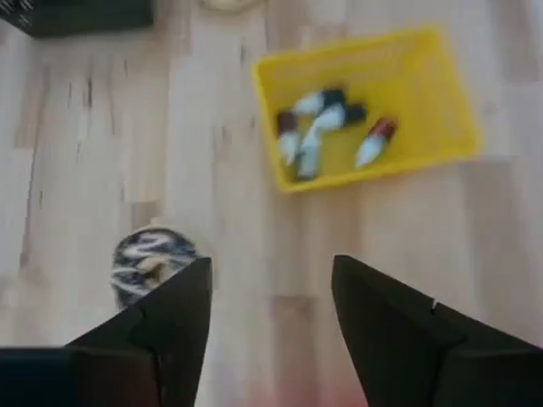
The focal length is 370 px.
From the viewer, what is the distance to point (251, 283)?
1.025 feet

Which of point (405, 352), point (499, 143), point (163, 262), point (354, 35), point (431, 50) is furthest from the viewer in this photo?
point (354, 35)

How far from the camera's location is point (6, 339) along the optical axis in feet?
0.976

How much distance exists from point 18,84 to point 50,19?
0.074 metres

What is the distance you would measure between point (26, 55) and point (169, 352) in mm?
424

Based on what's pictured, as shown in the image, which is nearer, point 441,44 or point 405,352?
point 405,352

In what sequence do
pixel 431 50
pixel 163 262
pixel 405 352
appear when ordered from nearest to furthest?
pixel 405 352 < pixel 163 262 < pixel 431 50

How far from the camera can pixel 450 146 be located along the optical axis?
1.005ft

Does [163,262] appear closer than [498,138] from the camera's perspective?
Yes

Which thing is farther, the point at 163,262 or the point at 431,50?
the point at 431,50

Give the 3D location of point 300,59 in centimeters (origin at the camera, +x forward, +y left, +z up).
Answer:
(30.6, -2.3, 11.9)

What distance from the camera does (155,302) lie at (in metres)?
0.072

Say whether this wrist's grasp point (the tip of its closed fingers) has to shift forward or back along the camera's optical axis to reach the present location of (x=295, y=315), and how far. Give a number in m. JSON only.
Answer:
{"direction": "forward", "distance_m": 0.197}

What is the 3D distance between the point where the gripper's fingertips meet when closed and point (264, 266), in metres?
0.209

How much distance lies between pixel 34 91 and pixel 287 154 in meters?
0.266

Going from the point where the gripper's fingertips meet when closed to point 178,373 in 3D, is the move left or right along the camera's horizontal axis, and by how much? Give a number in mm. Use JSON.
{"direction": "left", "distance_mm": 19}

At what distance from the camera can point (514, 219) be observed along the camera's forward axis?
0.326 m

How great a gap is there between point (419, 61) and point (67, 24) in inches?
13.13

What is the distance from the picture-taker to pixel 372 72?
13.50 inches

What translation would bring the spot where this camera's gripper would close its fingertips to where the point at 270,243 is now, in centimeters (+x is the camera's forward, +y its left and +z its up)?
(21.1, 0.3, -1.5)

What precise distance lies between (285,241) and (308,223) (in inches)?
1.00

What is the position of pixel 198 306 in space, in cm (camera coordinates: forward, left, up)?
(8.1, 1.7, -2.3)

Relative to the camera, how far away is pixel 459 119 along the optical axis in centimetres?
29.2

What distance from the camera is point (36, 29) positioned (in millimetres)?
342

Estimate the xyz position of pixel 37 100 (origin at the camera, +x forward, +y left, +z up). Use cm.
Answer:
(35.1, 23.6, 10.4)

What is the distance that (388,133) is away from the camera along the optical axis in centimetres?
32.5

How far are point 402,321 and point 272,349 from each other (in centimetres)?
25.1
